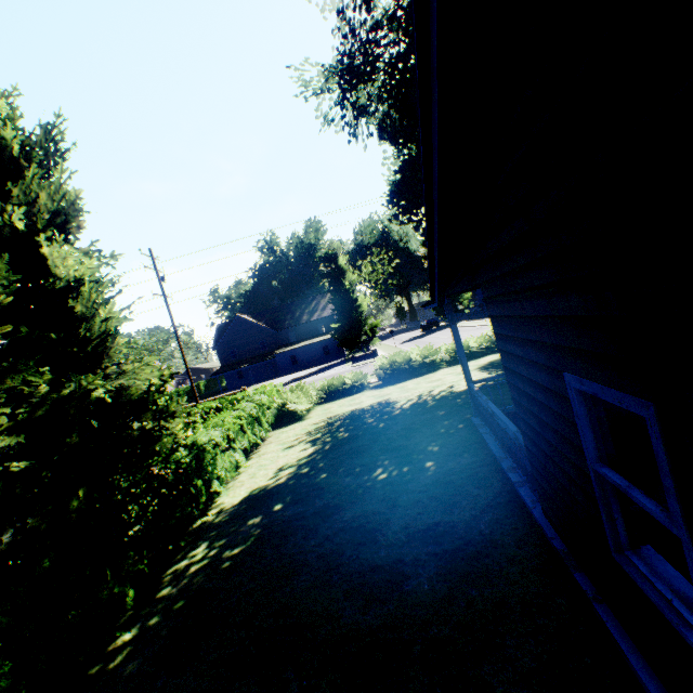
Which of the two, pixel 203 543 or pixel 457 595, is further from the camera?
pixel 203 543

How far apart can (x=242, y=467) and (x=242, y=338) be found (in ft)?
155

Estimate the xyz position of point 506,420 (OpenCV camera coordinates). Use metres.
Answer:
(2.83, 1.31, 6.13)

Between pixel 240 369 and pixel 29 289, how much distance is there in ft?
161

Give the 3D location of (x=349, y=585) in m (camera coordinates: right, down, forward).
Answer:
(0.04, 3.42, 4.97)

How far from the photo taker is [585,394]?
9.05ft

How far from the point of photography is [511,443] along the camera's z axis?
245 inches

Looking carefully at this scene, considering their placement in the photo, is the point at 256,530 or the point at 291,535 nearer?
the point at 291,535

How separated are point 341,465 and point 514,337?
22.8ft

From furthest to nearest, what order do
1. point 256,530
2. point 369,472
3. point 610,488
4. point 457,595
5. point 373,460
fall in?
1. point 373,460
2. point 369,472
3. point 256,530
4. point 457,595
5. point 610,488

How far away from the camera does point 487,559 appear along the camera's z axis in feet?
15.4

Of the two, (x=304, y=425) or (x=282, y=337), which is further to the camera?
(x=282, y=337)

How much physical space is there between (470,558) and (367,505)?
2.60m

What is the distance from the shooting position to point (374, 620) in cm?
425

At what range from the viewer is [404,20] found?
13312mm

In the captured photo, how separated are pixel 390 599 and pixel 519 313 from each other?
3936 mm

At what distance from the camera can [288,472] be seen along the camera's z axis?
403 inches

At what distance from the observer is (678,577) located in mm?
2496

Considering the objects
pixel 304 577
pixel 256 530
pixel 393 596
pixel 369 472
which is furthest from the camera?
pixel 369 472

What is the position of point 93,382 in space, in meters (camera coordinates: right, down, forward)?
(-4.95, 0.71, 6.78)

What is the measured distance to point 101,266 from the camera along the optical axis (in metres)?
9.18

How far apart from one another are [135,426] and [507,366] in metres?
9.42

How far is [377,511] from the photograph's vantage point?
264 inches
